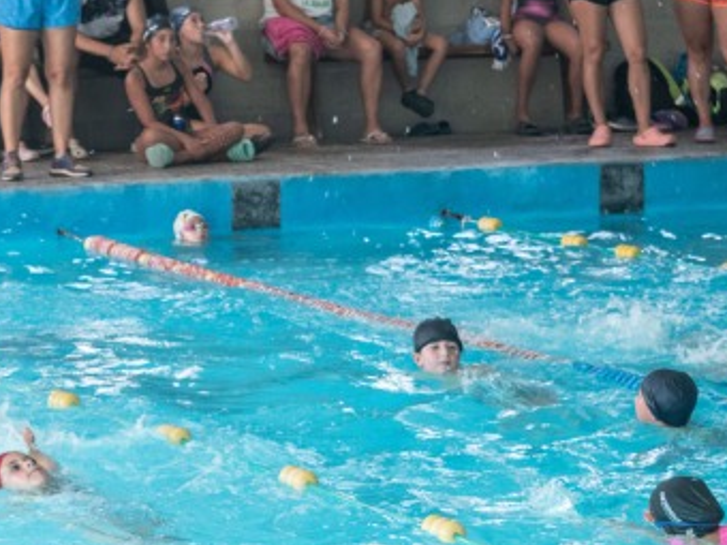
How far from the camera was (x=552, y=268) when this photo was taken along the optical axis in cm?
1050

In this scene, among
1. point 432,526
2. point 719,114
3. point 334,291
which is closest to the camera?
point 432,526

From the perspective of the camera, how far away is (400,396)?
26.0 ft

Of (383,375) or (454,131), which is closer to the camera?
(383,375)

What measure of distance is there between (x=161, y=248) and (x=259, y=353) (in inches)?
104

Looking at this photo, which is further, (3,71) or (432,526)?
(3,71)

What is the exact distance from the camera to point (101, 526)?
637 centimetres

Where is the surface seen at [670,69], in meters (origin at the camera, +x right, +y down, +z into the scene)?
(1.96, -1.30, 14.54)

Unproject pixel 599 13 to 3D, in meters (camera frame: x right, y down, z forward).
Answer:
(1.32, -1.44, 12.69)

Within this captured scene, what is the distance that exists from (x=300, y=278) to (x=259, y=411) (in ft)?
8.49

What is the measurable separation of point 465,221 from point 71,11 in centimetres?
232

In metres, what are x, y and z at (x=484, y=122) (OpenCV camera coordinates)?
(0.76, -0.94, 14.31)

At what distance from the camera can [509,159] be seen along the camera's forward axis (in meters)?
12.5

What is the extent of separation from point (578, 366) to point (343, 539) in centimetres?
212

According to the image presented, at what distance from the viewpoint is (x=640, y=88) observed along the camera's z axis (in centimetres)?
1283

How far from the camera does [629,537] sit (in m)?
6.17

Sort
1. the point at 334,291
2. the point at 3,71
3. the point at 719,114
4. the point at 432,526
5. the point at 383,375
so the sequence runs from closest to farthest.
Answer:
the point at 432,526
the point at 383,375
the point at 334,291
the point at 3,71
the point at 719,114

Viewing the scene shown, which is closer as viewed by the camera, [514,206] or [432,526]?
[432,526]

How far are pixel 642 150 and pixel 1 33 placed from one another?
144 inches

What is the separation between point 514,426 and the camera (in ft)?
24.4

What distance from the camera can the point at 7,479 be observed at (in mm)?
6573

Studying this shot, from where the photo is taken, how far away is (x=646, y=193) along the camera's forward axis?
40.9ft

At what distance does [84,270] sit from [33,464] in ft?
13.5
